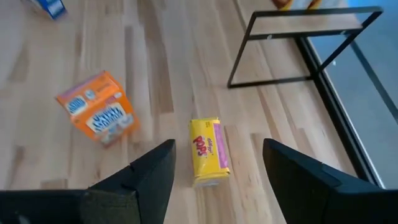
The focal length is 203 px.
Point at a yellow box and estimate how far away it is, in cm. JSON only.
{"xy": [208, 152], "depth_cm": 23.4}
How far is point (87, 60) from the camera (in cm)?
41.5
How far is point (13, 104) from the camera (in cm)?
36.0
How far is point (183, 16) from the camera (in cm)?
49.8
